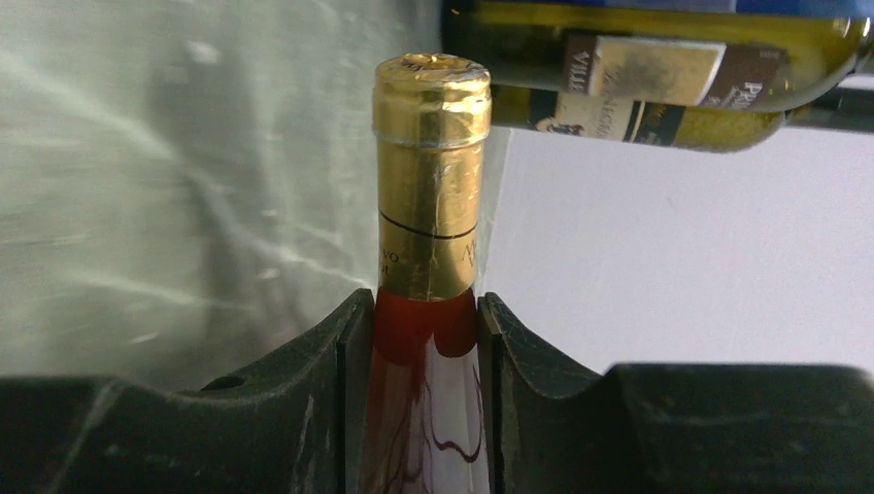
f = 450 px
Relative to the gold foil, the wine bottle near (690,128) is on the right in the image.
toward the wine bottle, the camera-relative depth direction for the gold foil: farther
